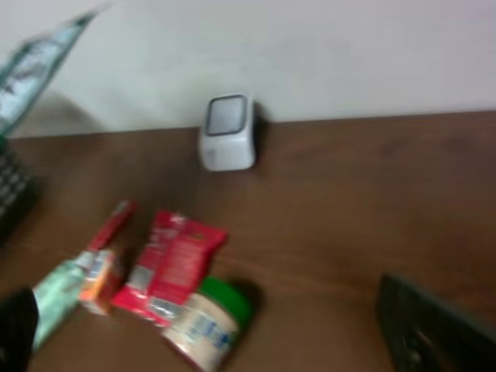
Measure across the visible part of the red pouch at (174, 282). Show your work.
Real size: about 15.1 cm
Endpoints: (154, 320), (205, 225)
Apparent size = sqrt((205 - 154)^2 + (320 - 225)^2) = 108 px
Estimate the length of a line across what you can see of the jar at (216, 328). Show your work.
Real size: about 6.4 cm
Endpoints: (184, 304), (234, 342)
Apparent size = sqrt((234 - 184)^2 + (342 - 304)^2) = 63 px
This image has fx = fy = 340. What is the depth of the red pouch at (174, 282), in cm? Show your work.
Distance = focal length * real size / apparent size = 340 * 15.1 / 108 = 47.5 cm
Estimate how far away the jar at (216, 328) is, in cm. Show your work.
Distance = focal length * real size / apparent size = 340 * 6.4 / 63 = 34.5 cm
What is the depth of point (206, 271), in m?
0.46
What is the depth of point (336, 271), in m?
0.41
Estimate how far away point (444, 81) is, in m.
0.50
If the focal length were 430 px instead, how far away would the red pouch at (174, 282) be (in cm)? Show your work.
Distance = focal length * real size / apparent size = 430 * 15.1 / 108 = 60.1 cm
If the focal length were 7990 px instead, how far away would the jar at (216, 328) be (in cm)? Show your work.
Distance = focal length * real size / apparent size = 7990 * 6.4 / 63 = 811.7 cm
